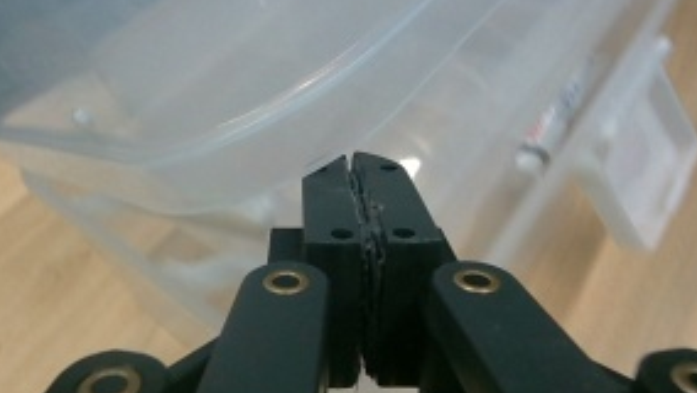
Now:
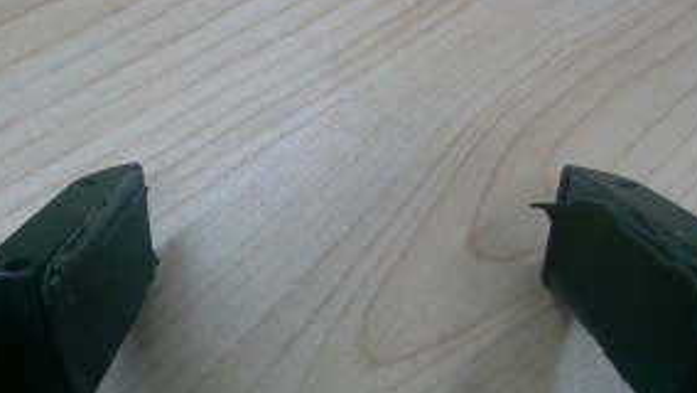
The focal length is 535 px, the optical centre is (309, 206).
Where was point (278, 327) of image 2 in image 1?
out of view
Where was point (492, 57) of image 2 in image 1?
out of view
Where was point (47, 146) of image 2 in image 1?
out of view
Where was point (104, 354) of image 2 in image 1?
on the gripper
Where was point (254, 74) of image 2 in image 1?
out of view
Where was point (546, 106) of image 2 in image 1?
out of view
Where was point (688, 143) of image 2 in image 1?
out of view
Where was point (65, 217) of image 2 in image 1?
on the gripper
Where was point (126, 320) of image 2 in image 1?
on the gripper
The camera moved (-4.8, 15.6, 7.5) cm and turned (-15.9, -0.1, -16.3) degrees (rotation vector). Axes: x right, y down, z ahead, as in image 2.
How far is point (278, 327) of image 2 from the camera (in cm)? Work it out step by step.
In image 1: out of view, so can't triangulate
Depth by eye: about 9.9 cm
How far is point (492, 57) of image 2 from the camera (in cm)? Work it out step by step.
In image 1: out of view, so can't triangulate
Depth by eye: about 12.5 cm
